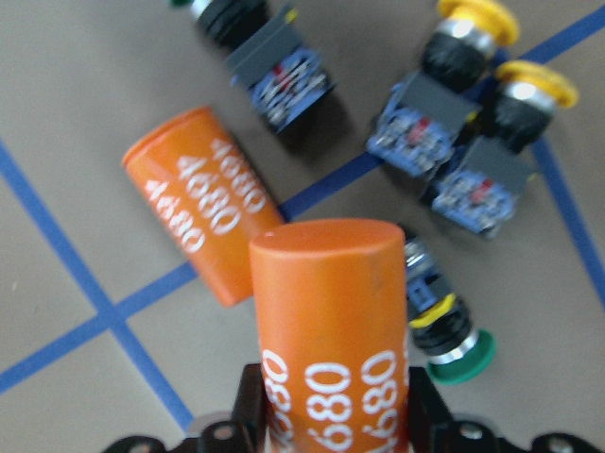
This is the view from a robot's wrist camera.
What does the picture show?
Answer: A gripper holds an orange cylinder printed with white numbers above a grey surface with blue lines, where another orange cylinder and several small electronic components with dark bodies lie.
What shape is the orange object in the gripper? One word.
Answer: Cylinder
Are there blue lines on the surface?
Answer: Yes, blue lines cross the grey surface.
I want to know how far the spot at (358, 66) is from the camera. (Unit: cm)
Answer: 21.4
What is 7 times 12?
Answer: It's 84.
